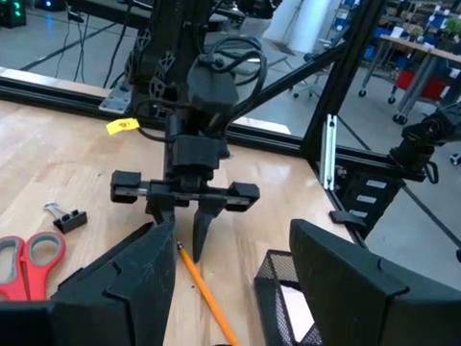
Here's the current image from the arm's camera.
How far apart are the fingertips and the scissors? [cm] Answer: 24.6 cm.
Fingers closer to the orange pencil or the black binder clip seen at (70, 220)? Answer: The orange pencil.
